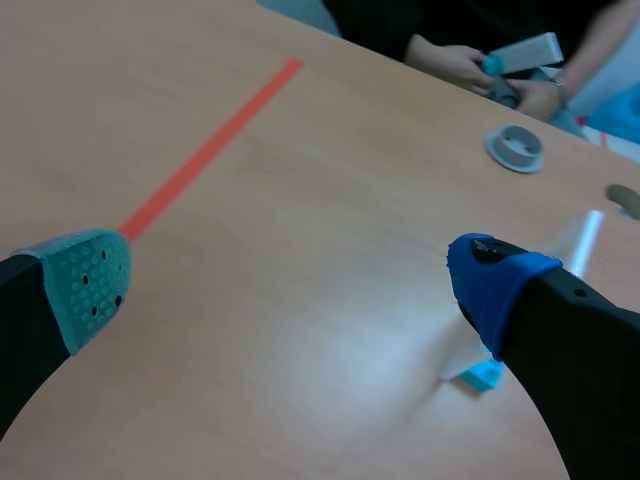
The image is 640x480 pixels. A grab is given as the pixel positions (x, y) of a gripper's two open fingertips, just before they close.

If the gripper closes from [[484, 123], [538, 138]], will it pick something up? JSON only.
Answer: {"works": false, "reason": "slips"}

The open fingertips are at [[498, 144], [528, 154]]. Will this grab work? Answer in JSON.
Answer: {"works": false, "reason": "too_narrow"}

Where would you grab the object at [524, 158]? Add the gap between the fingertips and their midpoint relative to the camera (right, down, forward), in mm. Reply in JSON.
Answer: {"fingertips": [[483, 131], [543, 167]], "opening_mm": 90, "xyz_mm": [250, -120, 520]}

